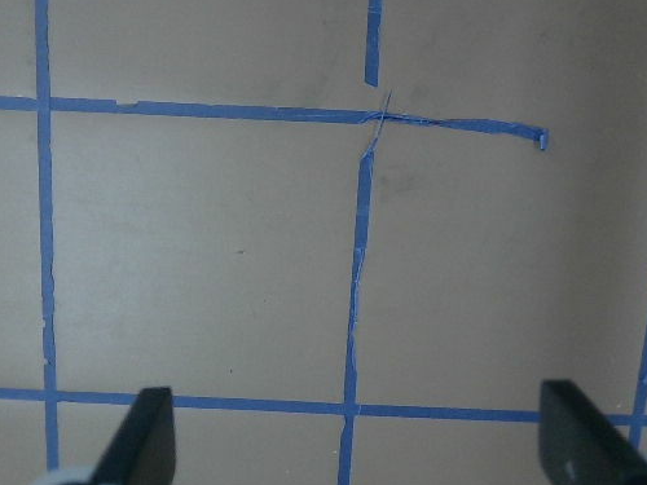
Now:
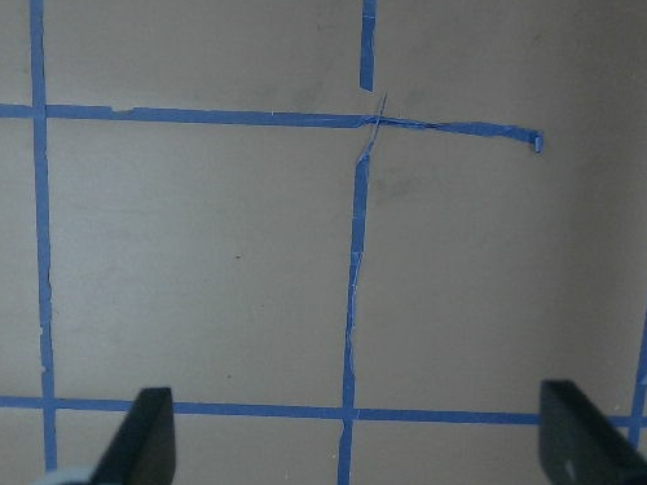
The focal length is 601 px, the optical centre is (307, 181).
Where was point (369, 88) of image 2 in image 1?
[374, 84]
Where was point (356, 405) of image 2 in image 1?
[358, 401]
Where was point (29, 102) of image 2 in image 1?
[33, 95]
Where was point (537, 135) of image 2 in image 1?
[542, 132]
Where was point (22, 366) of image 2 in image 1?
[24, 359]
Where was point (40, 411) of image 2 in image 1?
[42, 404]
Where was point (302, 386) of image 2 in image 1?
[303, 381]
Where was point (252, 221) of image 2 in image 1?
[256, 216]
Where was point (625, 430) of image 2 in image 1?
[626, 428]
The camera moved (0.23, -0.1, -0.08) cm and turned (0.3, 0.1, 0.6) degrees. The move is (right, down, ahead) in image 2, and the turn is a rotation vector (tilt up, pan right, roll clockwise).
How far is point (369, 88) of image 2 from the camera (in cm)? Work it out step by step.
In image 1: (374, 84)
Lens distortion: small
With the camera's turn undone = (374, 84) rotated by (-0.3, -0.1, -0.6) degrees = (372, 87)
Shift in x = 372 − 369 = 3 px, too small to triangulate
Depth by eye ≈ 45.0 cm
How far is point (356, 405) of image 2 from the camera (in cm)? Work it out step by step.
In image 1: (358, 401)
Lens distortion: small
With the camera's turn undone = (358, 401) rotated by (-0.3, -0.1, -0.6) degrees = (359, 404)
Shift in x = 359 − 356 = 3 px, too small to triangulate
Depth by eye ≈ 49.6 cm
